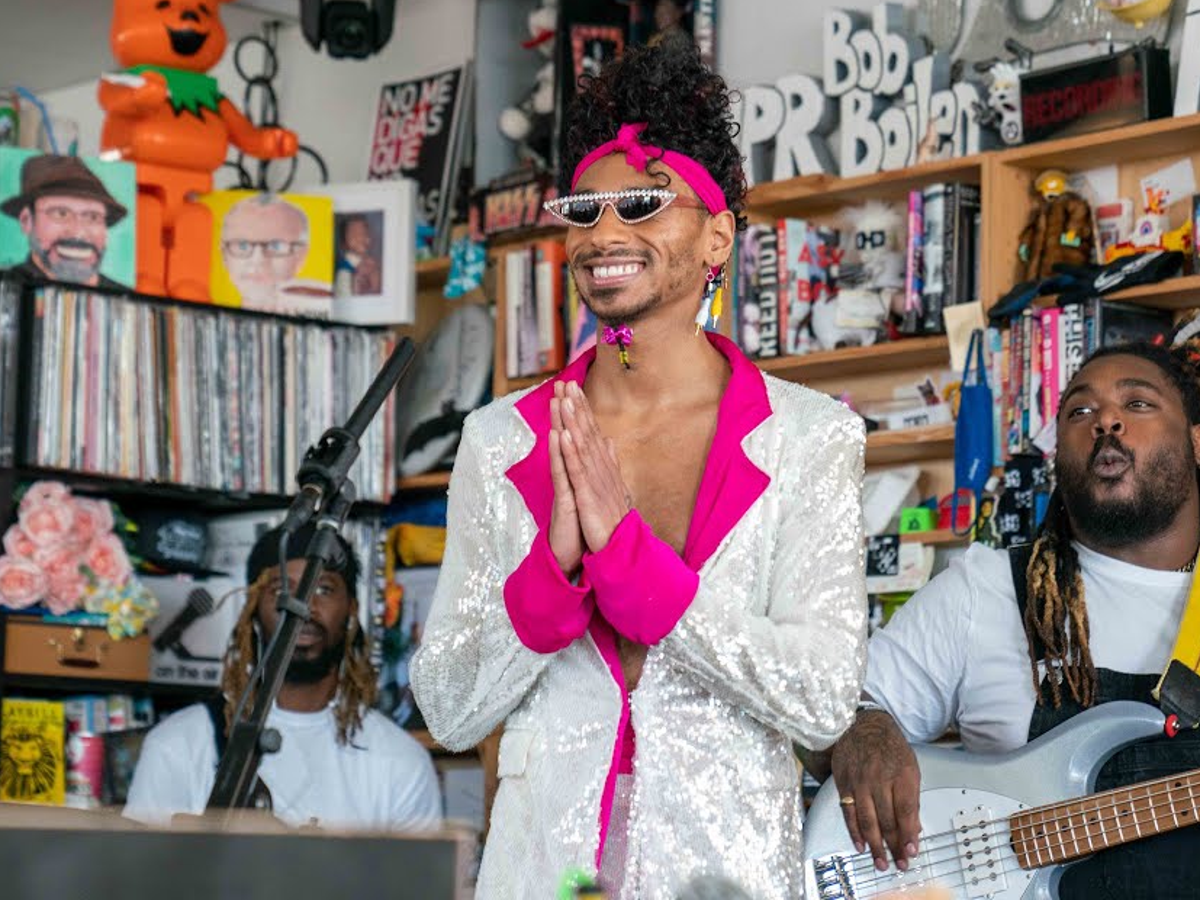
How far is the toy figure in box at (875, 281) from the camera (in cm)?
451.6
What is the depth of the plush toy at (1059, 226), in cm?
421.9
